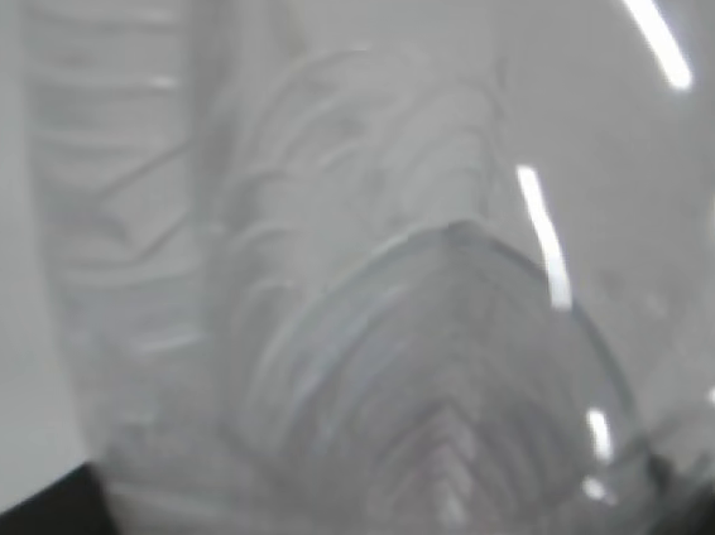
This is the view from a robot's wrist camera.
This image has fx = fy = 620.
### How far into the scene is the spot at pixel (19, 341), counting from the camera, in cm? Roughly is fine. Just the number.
39

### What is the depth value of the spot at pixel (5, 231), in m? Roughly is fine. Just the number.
0.36

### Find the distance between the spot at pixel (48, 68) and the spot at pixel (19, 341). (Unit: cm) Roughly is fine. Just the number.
16

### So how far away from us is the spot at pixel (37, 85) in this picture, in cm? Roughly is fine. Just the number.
36

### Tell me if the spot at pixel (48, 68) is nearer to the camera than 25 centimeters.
No.

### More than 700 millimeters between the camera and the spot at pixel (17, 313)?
No.

